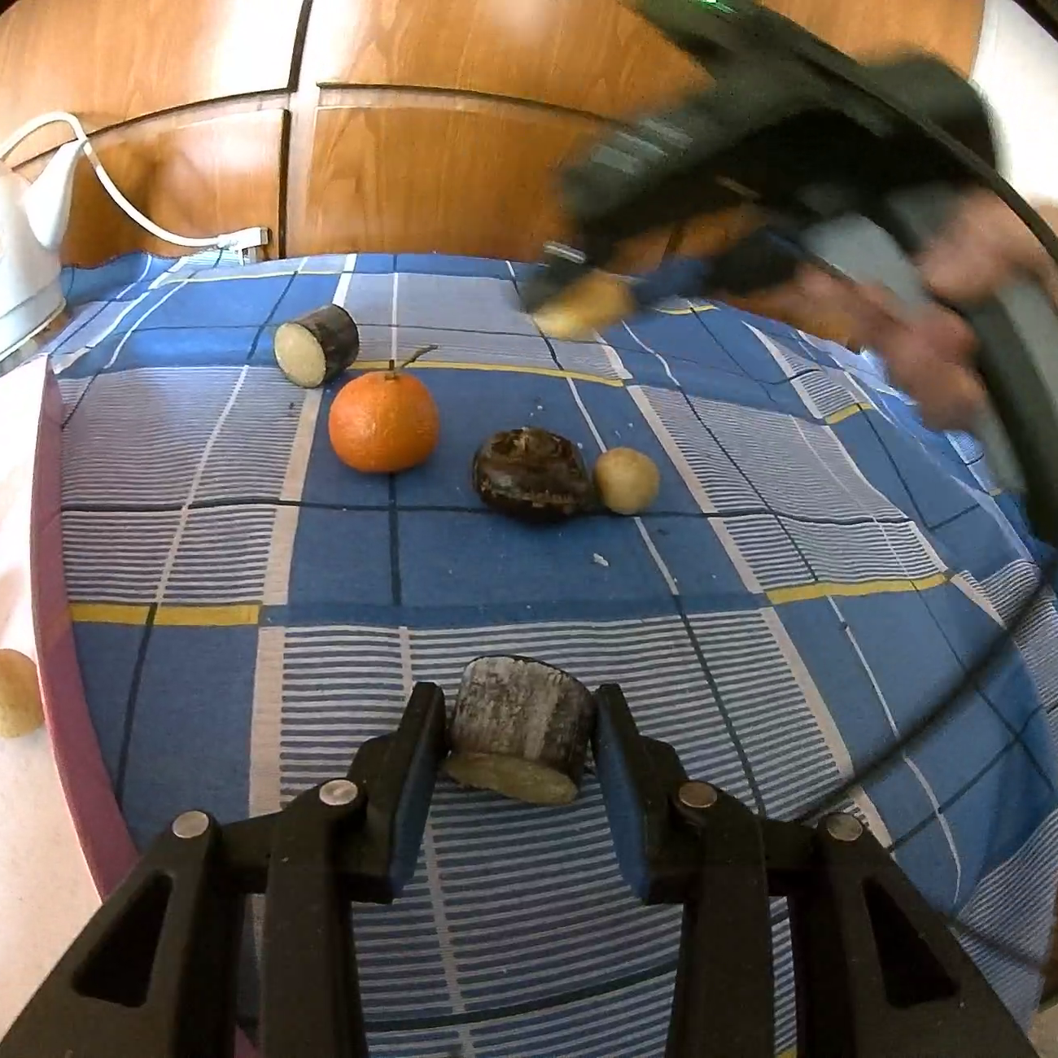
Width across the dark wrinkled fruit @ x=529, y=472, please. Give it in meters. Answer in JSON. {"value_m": 0.042}
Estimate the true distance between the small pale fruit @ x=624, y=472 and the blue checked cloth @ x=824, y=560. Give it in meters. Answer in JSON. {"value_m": 0.114}
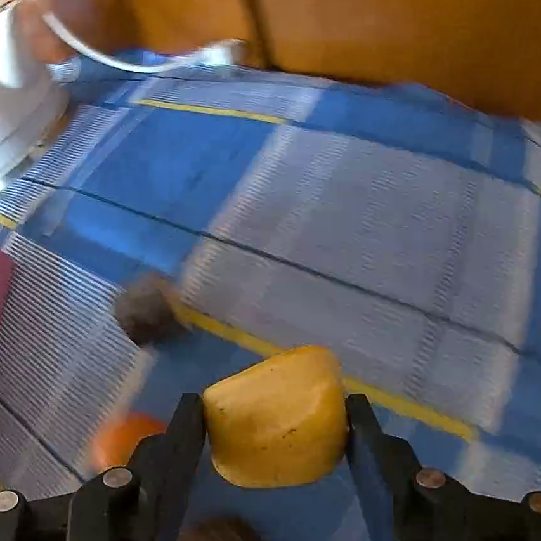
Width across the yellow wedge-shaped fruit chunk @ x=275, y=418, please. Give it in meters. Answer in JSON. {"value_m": 0.038}
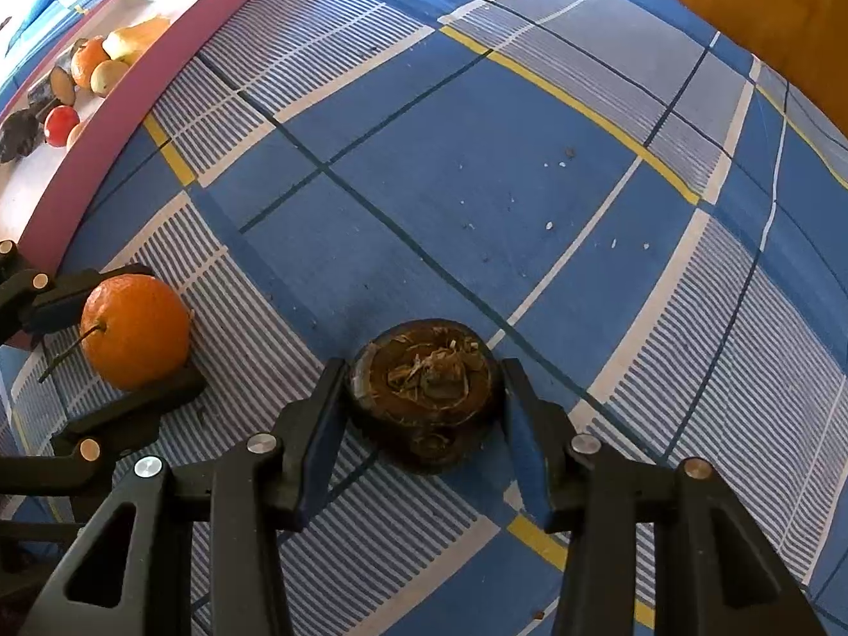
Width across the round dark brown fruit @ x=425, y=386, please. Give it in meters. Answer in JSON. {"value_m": 0.042}
